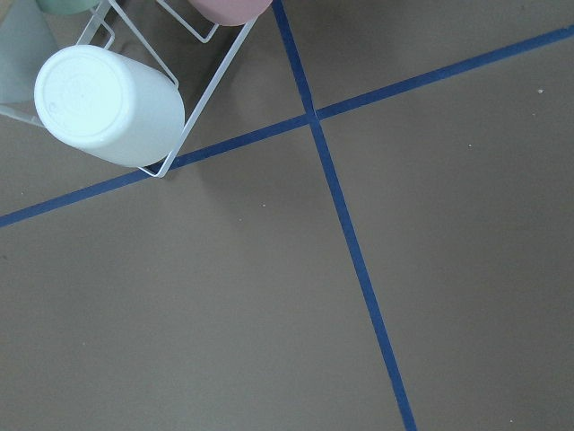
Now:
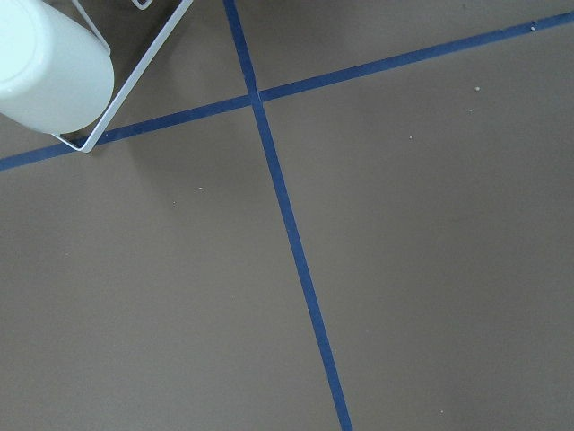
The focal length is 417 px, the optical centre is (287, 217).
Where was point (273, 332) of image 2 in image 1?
[338, 341]
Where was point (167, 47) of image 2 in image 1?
[228, 75]
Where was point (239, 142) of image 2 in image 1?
[299, 160]
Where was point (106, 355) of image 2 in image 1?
[184, 360]
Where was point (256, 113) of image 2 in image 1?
[313, 131]
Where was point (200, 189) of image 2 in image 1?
[263, 205]
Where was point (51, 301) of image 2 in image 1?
[136, 312]
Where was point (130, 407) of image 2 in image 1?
[207, 408]
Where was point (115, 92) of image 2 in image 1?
[185, 124]
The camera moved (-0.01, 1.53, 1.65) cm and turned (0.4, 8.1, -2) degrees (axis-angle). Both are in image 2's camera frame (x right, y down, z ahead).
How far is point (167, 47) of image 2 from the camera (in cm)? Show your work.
Same point in image 1: (228, 75)
Lens distortion: small
With the camera's turn undone = (228, 75) rotated by (-0.4, -8.1, 2) degrees = (172, 71)
Disparity in y = 71 - 47 = 24 px
Pixels from centre = 71 - 217 = -146 px
Depth = (focal length * move down - pixels from centre * move ahead) / disparity = (417 * 1.53 - (-146) * 1.65) / 24 = (638.01 - (-240.9)) / 24 = 878.91 / 24 = 36.6 cm
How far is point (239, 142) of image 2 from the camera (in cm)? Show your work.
Same point in image 1: (299, 160)
Lens distortion: small
With the camera's turn undone = (299, 160) rotated by (-0.4, -8.1, 2) degrees = (242, 162)
Disparity in y = 162 - 142 = 20 px
Pixels from centre = 162 - 217 = -55 px
Depth = (focal length * move down - pixels from centre * move ahead) / disparity = (417 * 1.53 - (-55) * 1.65) / 20 = (638.01 - (-90.75)) / 20 = 728.76 / 20 = 36.4 cm
